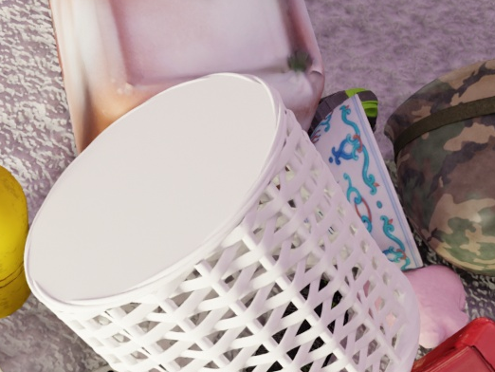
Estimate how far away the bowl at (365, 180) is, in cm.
69.0
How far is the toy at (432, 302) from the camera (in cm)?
69.2
